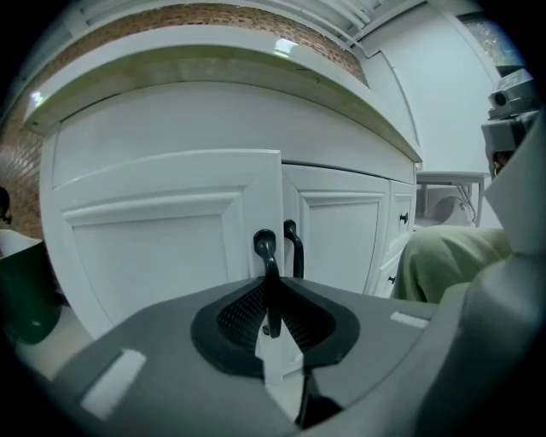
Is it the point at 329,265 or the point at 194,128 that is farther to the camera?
the point at 329,265

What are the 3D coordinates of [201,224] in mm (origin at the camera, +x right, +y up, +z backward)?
(-75, -9, -124)

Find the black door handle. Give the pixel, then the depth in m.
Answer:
[265,248], 0.122 m

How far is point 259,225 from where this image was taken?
0.13 metres

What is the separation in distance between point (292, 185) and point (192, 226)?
0.12m

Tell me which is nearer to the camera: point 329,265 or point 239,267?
point 239,267

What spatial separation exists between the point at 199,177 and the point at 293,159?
0.338ft

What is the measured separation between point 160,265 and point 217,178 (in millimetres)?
119

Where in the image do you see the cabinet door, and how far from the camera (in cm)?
(162, 247), 11.5 cm

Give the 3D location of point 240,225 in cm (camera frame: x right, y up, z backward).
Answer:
(-3.5, -1.0, -13.0)

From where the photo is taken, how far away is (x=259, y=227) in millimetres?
133

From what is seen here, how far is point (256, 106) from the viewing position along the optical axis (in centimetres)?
11.3

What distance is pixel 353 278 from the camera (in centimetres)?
22.8

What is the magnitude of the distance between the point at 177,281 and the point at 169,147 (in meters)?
0.14

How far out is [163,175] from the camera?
106mm

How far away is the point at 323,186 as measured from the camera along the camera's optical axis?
0.16 metres

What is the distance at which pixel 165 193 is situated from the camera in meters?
0.11

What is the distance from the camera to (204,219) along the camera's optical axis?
124 mm

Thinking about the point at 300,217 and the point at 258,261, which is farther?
the point at 300,217
